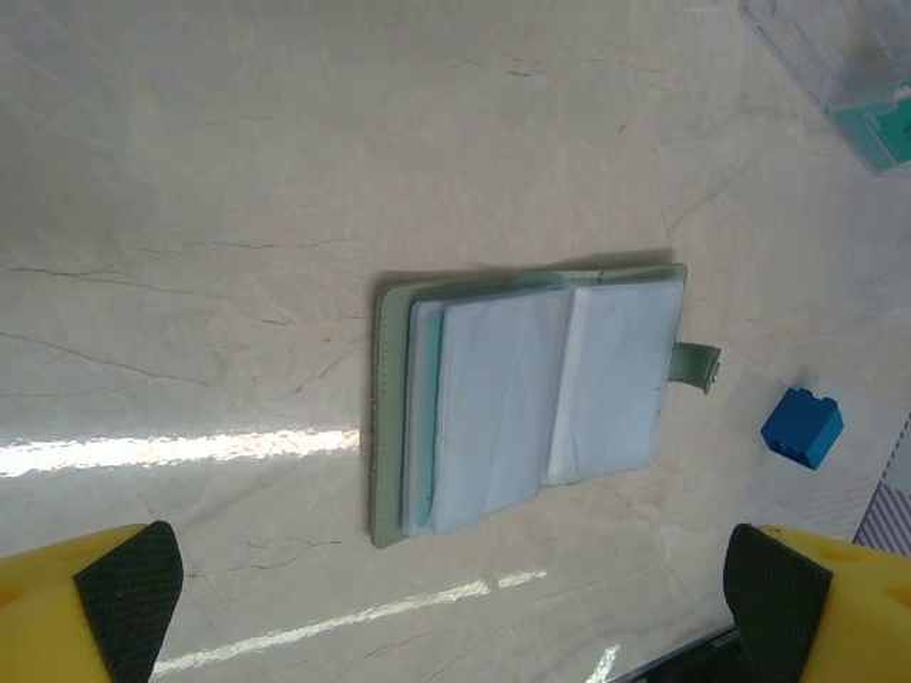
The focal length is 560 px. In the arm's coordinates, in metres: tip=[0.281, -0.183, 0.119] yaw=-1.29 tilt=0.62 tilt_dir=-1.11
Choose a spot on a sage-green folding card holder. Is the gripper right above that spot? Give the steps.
Sage-green folding card holder: at (693, 362)
Where the gripper would land: (259, 366)
Error right in the image ≈ 0.194 m
Error up in the image ≈ -0.036 m
Image right, in the arm's axes = (cos(yaw), sin(yaw)) = (cos(-1.29), sin(-1.29)) = (0.277, -0.961)
Image up, in the arm's axes = (-sin(yaw), cos(yaw)) = (0.961, 0.277)
Move = error right × image right + error up × image up = 0.194 × (0.277, -0.961) + (-0.036) × (0.961, 0.277) = (0.019, -0.196) m
Goal = tip + move = (0.281, -0.183) + (0.019, -0.196) = (0.300, -0.379) m
Distance to move = √(0.019² + (-0.196)²) = 0.197 m
Lined up (within 0.02 m)? 0.197 ≥ 0.02, so no
